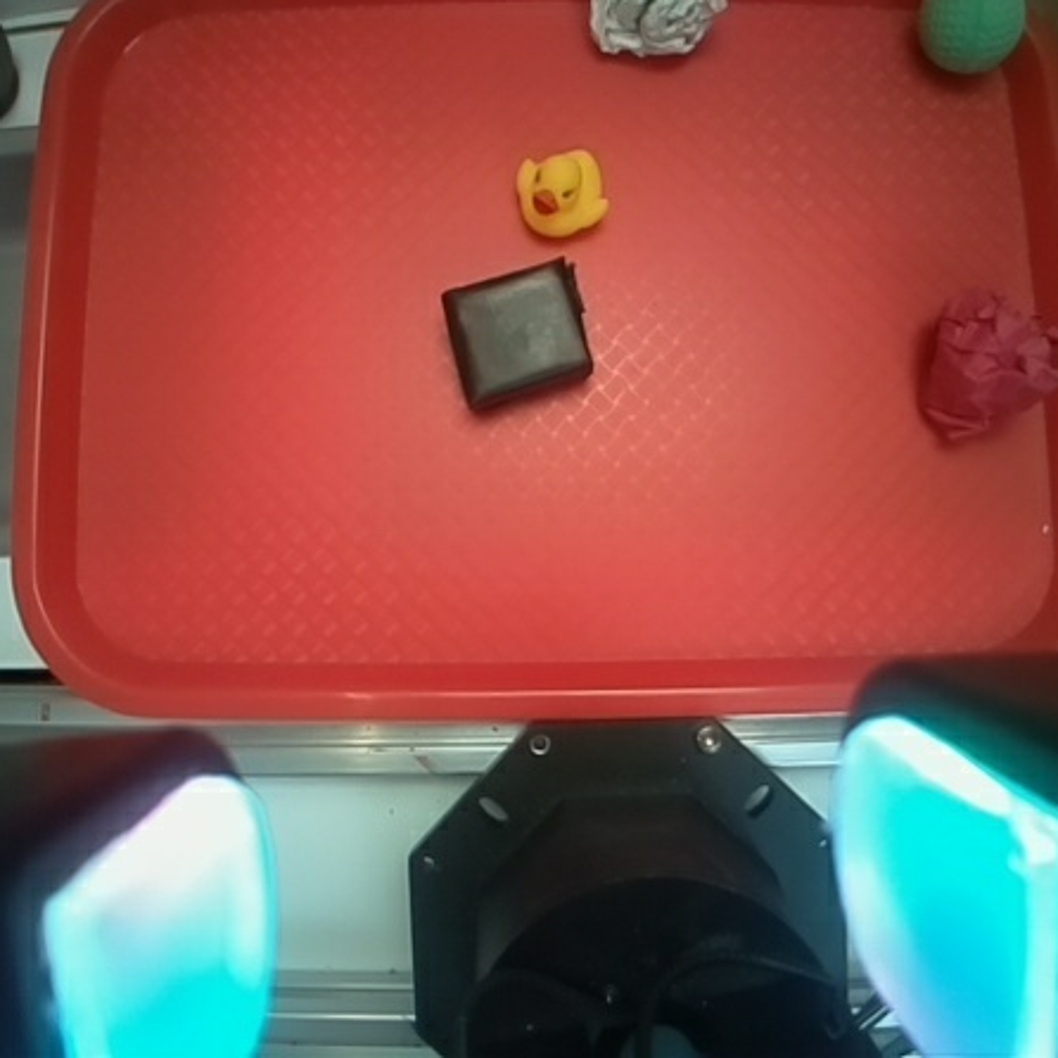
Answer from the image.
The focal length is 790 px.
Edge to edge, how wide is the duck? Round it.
0.03m
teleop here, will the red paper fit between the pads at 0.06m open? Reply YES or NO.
YES
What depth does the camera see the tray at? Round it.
0.29m
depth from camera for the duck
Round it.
0.28m
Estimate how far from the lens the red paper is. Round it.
0.26m
